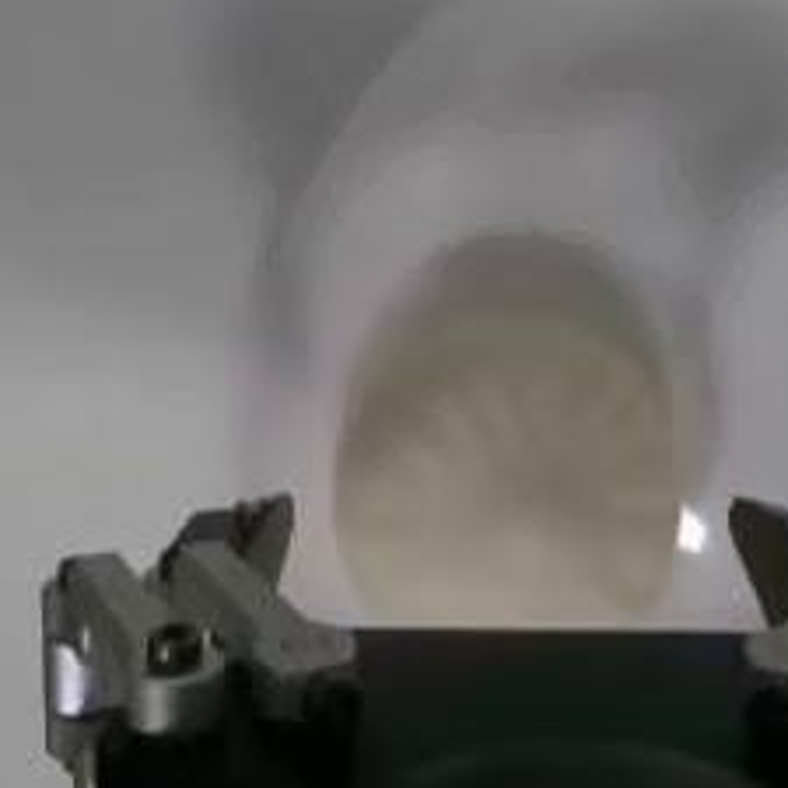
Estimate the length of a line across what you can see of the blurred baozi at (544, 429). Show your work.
True size: about 7.9 cm
Edge pixels: (341, 429), (674, 429)
Apparent size = 674 - 341 = 333 px
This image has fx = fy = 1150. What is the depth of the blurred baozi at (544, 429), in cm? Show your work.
Depth = focal length * true size / apparent size = 1150 * 7.9 / 333 = 27.3 cm
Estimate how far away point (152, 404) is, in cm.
28.9
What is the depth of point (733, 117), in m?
0.272
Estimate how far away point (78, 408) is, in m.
0.289
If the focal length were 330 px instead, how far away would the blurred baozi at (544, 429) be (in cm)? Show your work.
Depth = focal length * true size / apparent size = 330 * 7.9 / 333 = 7.8 cm
